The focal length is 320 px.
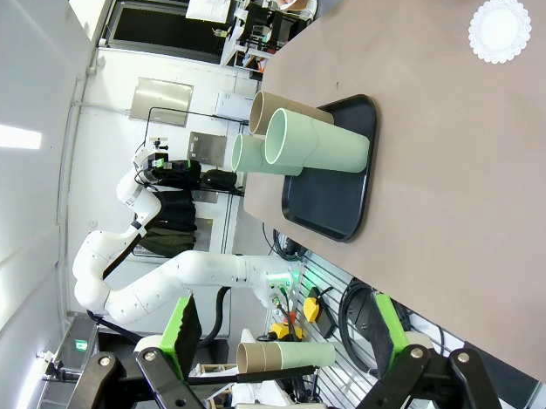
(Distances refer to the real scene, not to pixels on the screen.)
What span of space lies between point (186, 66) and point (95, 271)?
3.911 m

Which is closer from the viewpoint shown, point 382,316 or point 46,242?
point 382,316

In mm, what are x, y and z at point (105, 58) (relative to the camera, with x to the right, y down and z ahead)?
(-2340, -2063, 3677)

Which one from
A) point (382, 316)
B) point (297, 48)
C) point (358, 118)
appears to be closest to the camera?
point (382, 316)

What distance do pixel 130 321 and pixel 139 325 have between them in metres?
3.698

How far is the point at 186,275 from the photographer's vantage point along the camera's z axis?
34.95 inches

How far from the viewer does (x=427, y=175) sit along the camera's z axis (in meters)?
0.380

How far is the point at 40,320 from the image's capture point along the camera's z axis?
2.932 m

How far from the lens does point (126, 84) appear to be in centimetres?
382.8

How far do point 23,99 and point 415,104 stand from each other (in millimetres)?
3153

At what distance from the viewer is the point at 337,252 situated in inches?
22.11

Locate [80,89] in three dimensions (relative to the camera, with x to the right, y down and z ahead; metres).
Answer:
(-2.596, -1.577, 3.523)

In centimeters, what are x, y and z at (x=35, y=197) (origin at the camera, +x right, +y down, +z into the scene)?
(-259.7, -9.9, 276.1)

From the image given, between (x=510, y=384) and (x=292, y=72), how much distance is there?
90.5cm

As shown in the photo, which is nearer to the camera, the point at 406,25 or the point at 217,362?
the point at 406,25

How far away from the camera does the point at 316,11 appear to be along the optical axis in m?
2.828

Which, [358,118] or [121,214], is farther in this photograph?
[121,214]

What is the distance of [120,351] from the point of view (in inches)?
170.09

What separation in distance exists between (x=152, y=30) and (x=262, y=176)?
165.73 inches

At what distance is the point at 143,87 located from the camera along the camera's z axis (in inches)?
153.95

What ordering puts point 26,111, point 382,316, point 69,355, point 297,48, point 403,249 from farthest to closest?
point 69,355
point 26,111
point 297,48
point 403,249
point 382,316

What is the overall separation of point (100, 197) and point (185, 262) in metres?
3.693

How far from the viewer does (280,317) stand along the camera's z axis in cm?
105.1
